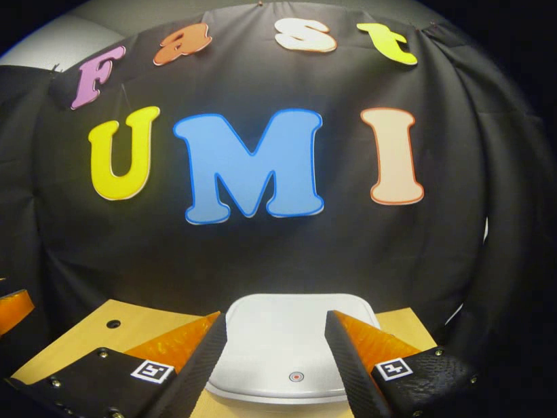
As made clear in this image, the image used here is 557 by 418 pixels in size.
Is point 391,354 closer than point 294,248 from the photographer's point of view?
Yes

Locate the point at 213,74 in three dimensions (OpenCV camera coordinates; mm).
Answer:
(-178, -426, 473)

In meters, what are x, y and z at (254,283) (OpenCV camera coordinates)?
(-0.068, 0.230, 0.564)

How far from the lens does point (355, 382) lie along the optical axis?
0.208 feet

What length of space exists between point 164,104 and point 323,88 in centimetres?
43.0

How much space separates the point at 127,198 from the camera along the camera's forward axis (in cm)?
49.2

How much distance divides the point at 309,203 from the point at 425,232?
1.289 feet

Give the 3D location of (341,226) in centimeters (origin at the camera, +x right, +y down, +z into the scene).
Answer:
(16.4, 5.1, 54.6)

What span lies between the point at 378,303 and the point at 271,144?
637 mm

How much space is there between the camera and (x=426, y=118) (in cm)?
51.1

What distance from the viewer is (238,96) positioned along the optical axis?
0.49m

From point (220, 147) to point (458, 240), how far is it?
81.1cm

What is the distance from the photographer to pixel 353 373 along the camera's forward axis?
0.228ft

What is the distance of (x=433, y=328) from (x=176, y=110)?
4.163 feet

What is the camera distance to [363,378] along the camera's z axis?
59 mm

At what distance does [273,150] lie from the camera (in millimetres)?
509

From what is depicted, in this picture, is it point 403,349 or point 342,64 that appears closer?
point 403,349

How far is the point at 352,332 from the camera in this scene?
10.8 centimetres

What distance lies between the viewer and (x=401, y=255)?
574 mm

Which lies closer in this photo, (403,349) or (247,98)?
(403,349)

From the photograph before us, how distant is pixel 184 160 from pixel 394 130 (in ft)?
1.87
